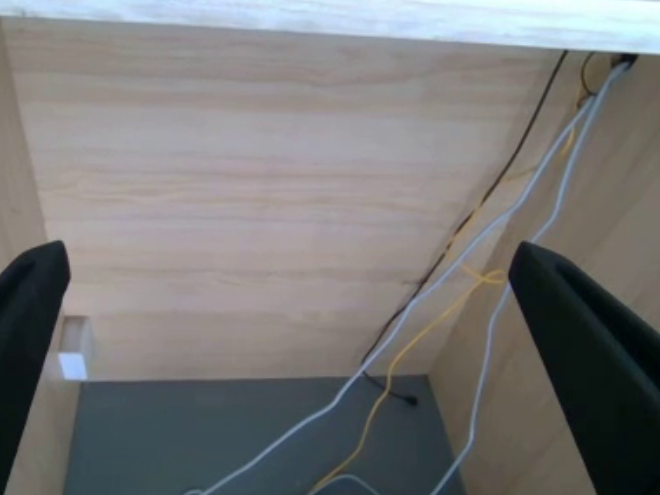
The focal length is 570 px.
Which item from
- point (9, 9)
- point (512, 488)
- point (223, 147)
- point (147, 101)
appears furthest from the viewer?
point (512, 488)

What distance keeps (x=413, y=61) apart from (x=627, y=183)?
0.970 feet

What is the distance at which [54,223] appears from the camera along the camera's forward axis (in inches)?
30.08

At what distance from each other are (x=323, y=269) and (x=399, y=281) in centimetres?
14.2

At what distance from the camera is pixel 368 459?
3.503 ft

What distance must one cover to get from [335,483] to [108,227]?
605mm

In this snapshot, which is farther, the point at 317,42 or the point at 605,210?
the point at 605,210

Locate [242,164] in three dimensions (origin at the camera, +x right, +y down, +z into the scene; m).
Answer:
(-0.119, -0.110, 0.784)

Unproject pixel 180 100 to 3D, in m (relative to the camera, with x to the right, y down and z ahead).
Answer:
(-0.183, -0.178, 0.696)

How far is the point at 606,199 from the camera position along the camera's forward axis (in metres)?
0.781

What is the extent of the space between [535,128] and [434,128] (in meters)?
0.135

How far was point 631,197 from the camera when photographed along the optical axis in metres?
0.747

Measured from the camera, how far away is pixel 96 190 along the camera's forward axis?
74.7 centimetres

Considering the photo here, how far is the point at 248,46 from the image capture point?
67.7 cm

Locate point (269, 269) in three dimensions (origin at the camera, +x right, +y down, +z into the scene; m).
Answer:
(-0.100, 0.039, 0.931)

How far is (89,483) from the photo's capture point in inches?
36.46

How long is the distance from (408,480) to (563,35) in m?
0.979

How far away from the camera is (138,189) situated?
2.509ft

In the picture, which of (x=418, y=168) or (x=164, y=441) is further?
(x=164, y=441)

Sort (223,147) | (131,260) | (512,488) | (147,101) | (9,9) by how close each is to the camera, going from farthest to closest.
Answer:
(512,488) > (131,260) > (223,147) > (147,101) > (9,9)

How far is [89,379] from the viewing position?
103.3 centimetres

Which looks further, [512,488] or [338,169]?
[512,488]

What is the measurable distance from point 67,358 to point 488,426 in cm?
72.2
